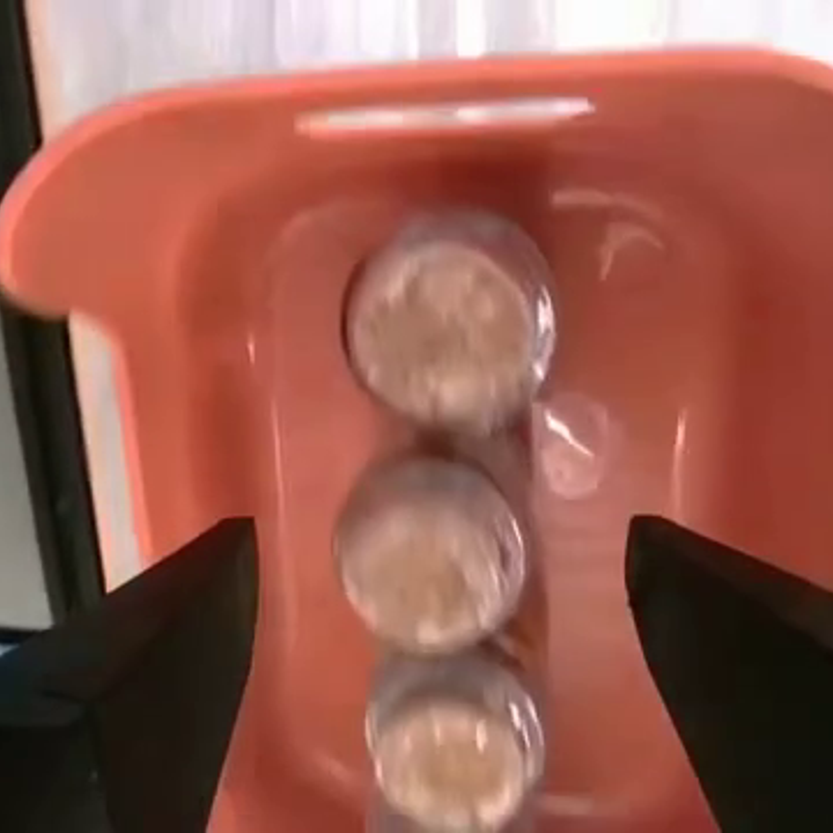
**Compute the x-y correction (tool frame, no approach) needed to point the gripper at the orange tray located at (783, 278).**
0.074m right; 0.029m up.

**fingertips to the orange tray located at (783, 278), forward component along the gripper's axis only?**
About 0.060m.

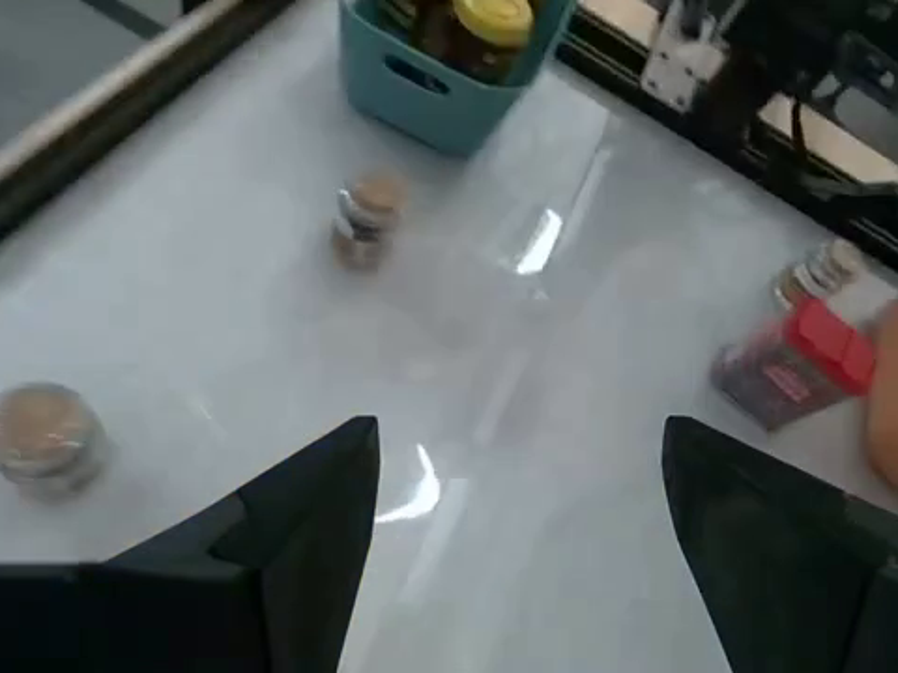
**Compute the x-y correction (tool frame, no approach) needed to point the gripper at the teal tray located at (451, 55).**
0.025m left; 0.099m up.

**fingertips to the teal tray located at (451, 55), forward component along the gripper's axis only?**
About 0.352m.

